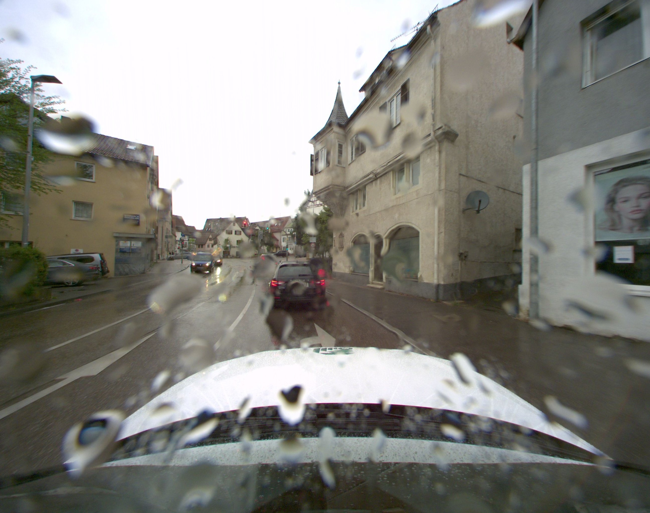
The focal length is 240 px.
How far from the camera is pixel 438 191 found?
27.0ft

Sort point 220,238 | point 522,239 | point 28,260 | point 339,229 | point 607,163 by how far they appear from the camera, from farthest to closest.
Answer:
point 220,238
point 339,229
point 28,260
point 522,239
point 607,163

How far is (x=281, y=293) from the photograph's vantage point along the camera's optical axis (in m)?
6.67

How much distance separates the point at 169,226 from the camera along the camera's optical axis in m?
56.9

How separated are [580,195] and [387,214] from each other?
6.59 meters

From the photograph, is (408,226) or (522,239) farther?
(408,226)

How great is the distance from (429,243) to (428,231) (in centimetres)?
41

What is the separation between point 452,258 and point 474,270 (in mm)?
1397

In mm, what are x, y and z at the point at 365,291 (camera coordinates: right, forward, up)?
(1603, 10802, -1580)

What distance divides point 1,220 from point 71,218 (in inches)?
545

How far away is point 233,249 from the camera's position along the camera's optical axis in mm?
71867

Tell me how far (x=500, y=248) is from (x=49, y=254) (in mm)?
16995

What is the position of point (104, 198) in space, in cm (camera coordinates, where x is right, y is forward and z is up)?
(-1666, 1804, 418)

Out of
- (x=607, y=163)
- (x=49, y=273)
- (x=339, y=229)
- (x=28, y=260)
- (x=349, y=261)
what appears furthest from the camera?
(x=339, y=229)

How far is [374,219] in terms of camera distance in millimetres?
11985

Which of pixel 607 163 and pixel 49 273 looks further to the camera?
pixel 49 273

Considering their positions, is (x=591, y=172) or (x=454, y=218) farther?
(x=454, y=218)

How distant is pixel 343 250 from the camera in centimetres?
1544

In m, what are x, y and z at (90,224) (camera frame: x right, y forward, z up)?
(-17.26, 17.54, 2.15)

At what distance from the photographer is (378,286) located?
440 inches

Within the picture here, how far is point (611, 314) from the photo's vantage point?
14.4ft

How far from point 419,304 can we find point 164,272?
2159 cm

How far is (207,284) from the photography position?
73.5ft
